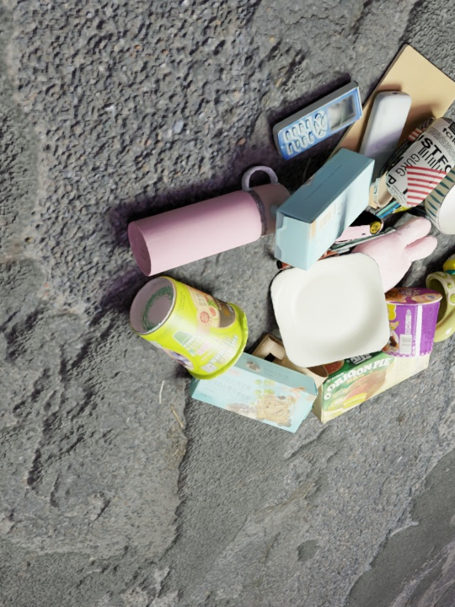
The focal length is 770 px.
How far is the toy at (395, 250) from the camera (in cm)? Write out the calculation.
Edges: (377, 265), (430, 223)
Real size parallel to the image plane ≈ 10.4 cm
Size in pixels = sqrt((430 - 377)^2 + (265 - 223)^2) = 68 px
Depth = focal length * real size / size in pixels = 770 * 10.4 / 68 = 117.8 cm
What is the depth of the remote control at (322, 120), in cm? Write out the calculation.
Edges: (276, 145), (360, 97)
Real size parallel to the image plane ≈ 12.0 cm
Size in pixels = sqrt((360 - 276)^2 + (145 - 97)^2) = 97 px
Depth = focal length * real size / size in pixels = 770 * 12.0 / 97 = 95.3 cm
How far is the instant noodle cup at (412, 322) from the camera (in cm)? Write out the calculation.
Edges: (412, 287), (412, 357)
Real size parallel to the image plane ≈ 11.4 cm
Size in pixels = 357 - 287 = 70 px
Depth = focal length * real size / size in pixels = 770 * 11.4 / 70 = 125.4 cm
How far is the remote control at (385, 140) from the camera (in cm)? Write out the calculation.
Edges: (400, 91), (373, 179)
Real size parallel to the image plane ≈ 12.3 cm
Size in pixels = sqrt((400 - 373)^2 + (179 - 91)^2) = 92 px
Depth = focal length * real size / size in pixels = 770 * 12.3 / 92 = 102.9 cm
